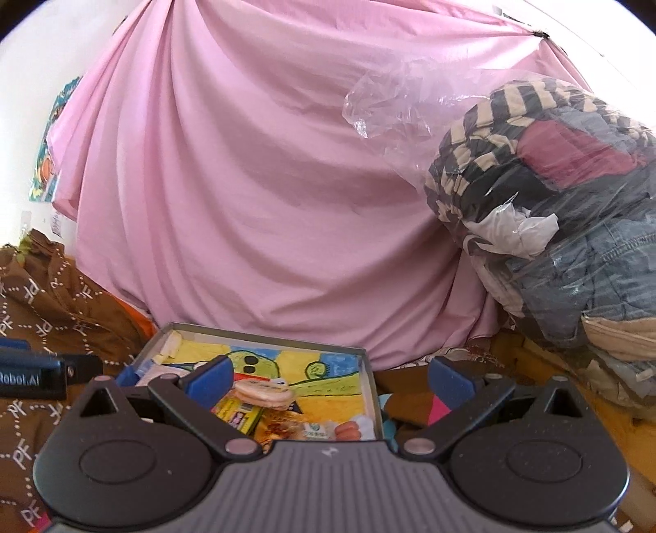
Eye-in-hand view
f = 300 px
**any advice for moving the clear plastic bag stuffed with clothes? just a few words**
lift gently, don't tear the plastic

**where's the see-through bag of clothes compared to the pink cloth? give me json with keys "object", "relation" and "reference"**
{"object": "bag of clothes", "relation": "next to", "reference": "pink cloth"}

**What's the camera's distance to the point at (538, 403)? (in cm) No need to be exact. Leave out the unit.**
6

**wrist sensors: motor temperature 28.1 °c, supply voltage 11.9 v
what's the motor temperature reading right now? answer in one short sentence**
the motor temperature is 28.1 °c.

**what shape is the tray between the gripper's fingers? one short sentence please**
it's rectangular.

